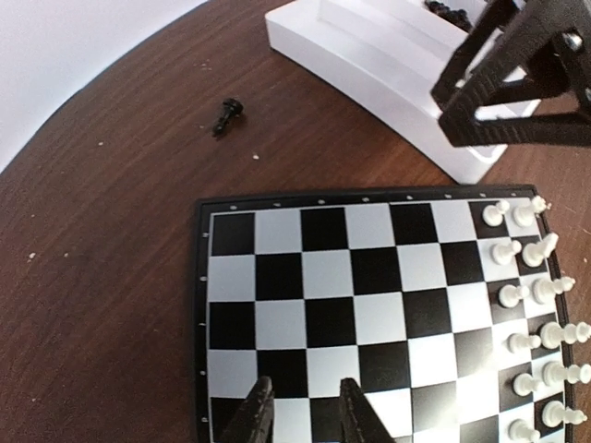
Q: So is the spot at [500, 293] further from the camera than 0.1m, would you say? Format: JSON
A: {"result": true}
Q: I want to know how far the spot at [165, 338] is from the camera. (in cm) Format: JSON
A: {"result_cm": 20.4}
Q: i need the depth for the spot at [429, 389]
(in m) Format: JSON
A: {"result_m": 0.169}
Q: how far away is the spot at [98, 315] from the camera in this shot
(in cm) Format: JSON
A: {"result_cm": 21.1}
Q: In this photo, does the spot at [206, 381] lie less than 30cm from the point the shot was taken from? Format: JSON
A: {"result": true}
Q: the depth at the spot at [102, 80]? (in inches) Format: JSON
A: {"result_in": 12.6}
